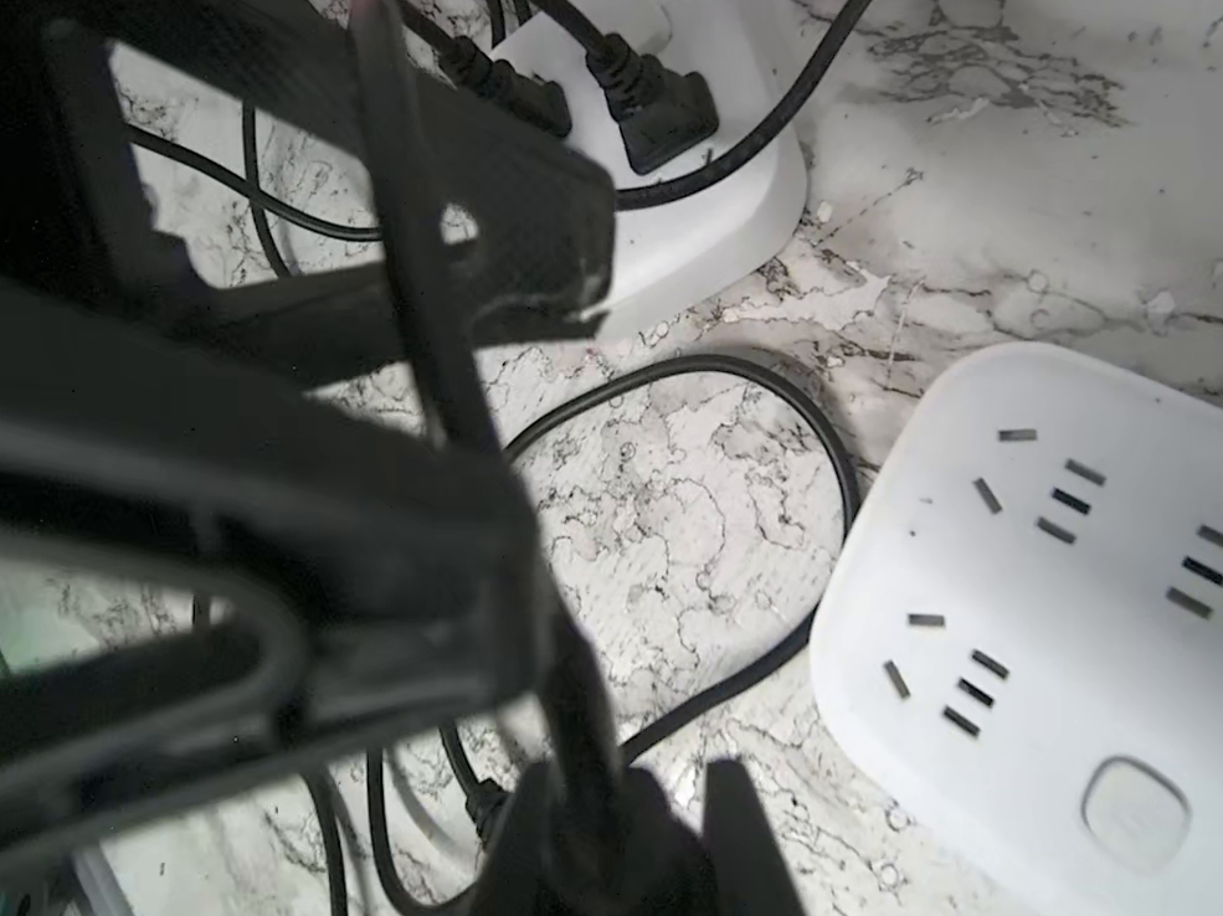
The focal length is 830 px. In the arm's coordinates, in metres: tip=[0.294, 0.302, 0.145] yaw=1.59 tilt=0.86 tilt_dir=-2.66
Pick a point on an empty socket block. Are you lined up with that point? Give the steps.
Empty socket block: pixel (1123, 654)
Spot straight below the gripper: (861, 717)
Offset right in the picture ≈ 0.052 m
Offset up in the picture ≈ 0.014 m
Picture right, in the arm's axes = (cos(yaw), sin(yaw)) = (cos(1.59), sin(1.59)) = (-0.019, 1.000)
Picture up, in the arm's axes = (-sin(yaw), cos(yaw)) = (-1.000, -0.019)
Move = offset right * picture right + offset up * picture up = 0.052 * (-0.019, 1.000) + 0.014 * (-1.000, -0.019) = (-0.015, 0.052) m
Goal = tip + move = (0.294, 0.302) + (-0.015, 0.052) = (0.279, 0.354) m
Distance to move = sqrt((-0.015)^2 + 0.052^2) = 0.054 m
Lined up (within 0.02 m)? 0.054 >= 0.02, so no
